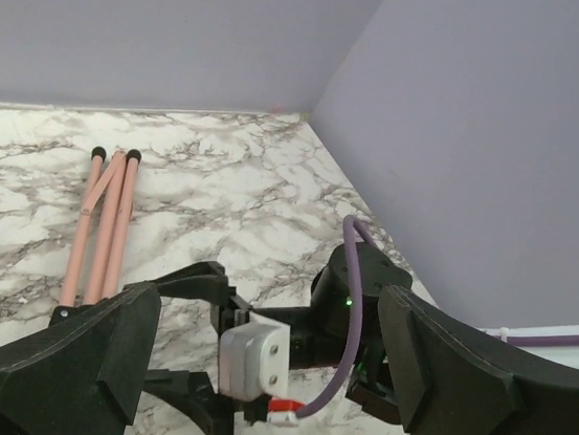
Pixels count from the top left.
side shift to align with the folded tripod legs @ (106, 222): 21.4 cm left
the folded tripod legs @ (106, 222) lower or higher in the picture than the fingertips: higher
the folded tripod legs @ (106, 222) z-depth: 50.0 cm
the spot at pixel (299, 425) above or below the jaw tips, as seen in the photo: below
